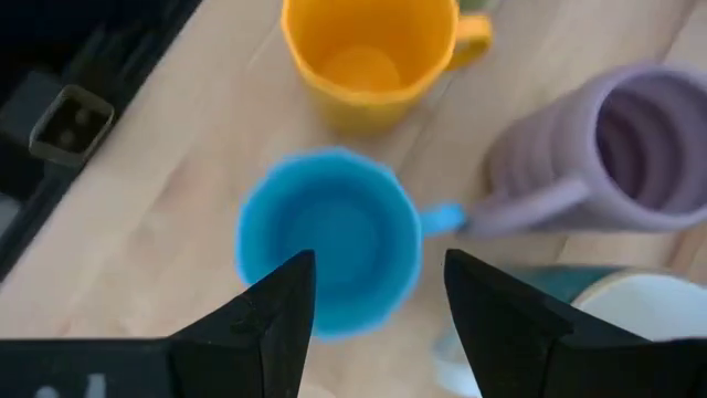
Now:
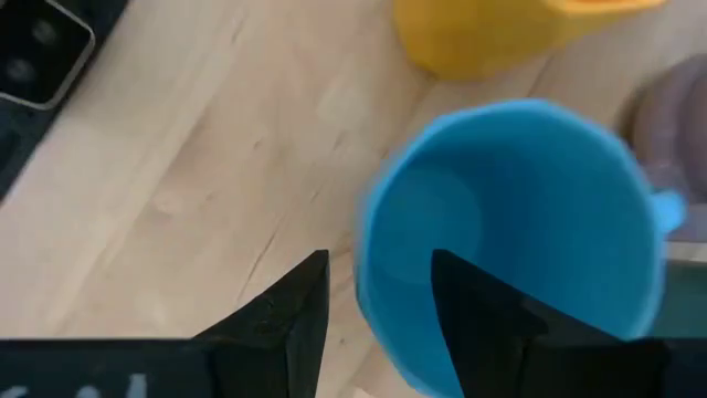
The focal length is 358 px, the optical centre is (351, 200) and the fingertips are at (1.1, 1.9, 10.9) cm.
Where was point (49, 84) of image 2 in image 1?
[82, 143]
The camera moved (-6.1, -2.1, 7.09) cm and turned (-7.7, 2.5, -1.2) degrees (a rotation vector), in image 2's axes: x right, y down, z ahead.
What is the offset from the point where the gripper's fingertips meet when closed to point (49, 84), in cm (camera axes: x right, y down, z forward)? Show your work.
Match in image 1: (82, 143)
Lens distortion: small
With the camera's turn undone = (82, 143) rotated by (7.7, -2.5, 1.2) degrees = (49, 83)
Parallax in y = 83 - 84 = -1 px, too small to triangulate
Estimated depth ≈ 16.4 cm
Right of the camera ≈ -14.0 cm
Down from the camera ≈ -5.4 cm
Offset = (right, down, depth) - fingertips = (-14.0, -5.4, 16.4) - (1.1, 1.9, 10.9) = (-15.1, -7.3, 5.5) cm
Between the fingers? no
